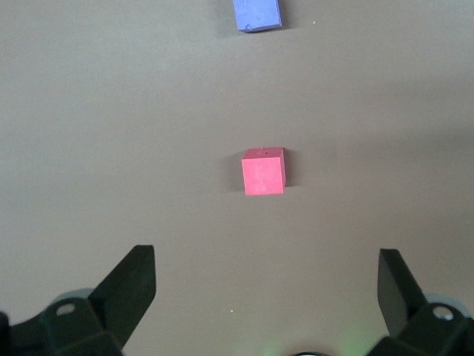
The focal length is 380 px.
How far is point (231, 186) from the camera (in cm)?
65.0
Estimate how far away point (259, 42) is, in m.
0.60
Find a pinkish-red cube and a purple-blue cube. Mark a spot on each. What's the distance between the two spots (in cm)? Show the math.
Pinkish-red cube: pixel (262, 175), depth ≈ 58.4 cm
Purple-blue cube: pixel (257, 7), depth ≈ 53.6 cm
Offset in the image plane ≈ 24.3 cm
Depth offset = 58.4 - 53.6 = 4.8 cm
Distance = √(offset in the image plane² + depth offset²) = √(24.3² + 4.8²) = 24.8 cm
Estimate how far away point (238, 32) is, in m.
0.60
